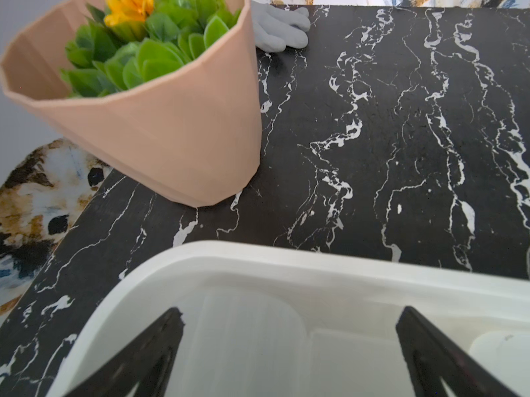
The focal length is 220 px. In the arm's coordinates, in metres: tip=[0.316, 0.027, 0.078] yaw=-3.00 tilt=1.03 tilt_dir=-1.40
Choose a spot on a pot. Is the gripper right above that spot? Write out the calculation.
Pot: at (154, 138)
Spot straight below the gripper: (298, 328)
Offset right in the picture ≈ -0.067 m
Offset up in the picture ≈ 0.074 m
Picture right, in the arm's axes = (cos(yaw), sin(yaw)) = (cos(-3.00), sin(-3.00)) = (-0.990, -0.141)
Picture up, in the arm's axes = (-sin(yaw), cos(yaw)) = (0.141, -0.990)
Move = offset right × picture right + offset up × picture up = -0.067 × (-0.990, -0.141) + 0.074 × (0.141, -0.990) = (0.077, -0.064) m
Target = tip + move = (0.316, 0.027) + (0.077, -0.064) = (0.393, -0.037) m
Distance to move = √(0.077² + (-0.064)²) = 0.100 m
Lined up (within 0.02 m)? 0.100 ≥ 0.02, so no
